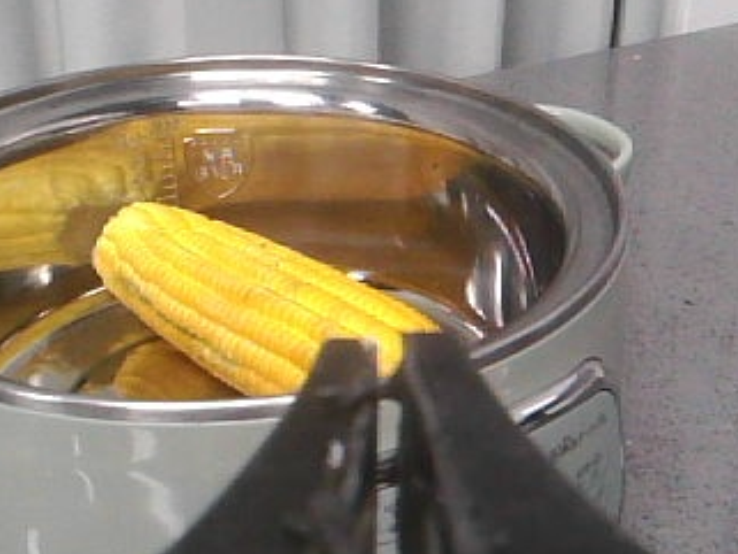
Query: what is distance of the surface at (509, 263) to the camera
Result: ~16.3 in
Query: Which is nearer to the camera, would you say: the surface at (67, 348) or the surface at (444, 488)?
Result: The surface at (444, 488)
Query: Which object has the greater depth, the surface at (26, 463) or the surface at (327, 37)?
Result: The surface at (327, 37)
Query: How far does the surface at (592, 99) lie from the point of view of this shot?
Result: ~31.7 in
